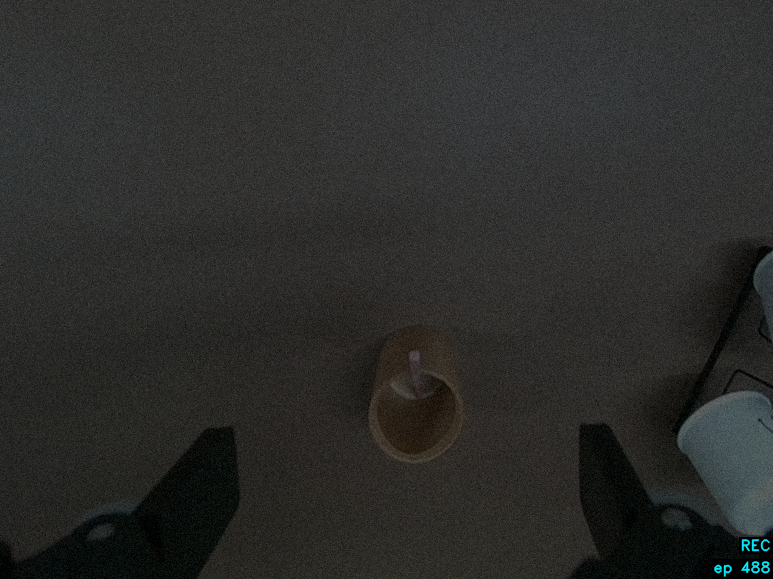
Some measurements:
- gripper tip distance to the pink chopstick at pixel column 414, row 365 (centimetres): 32
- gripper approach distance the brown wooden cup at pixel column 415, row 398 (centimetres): 41
